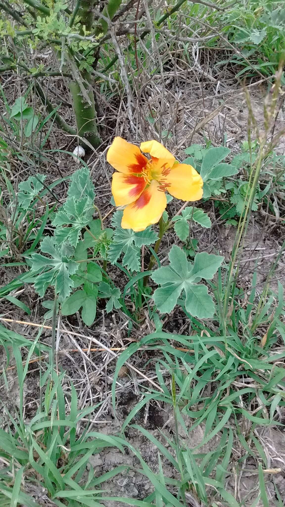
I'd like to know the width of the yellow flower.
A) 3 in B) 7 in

A

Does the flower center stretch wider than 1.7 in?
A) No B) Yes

A

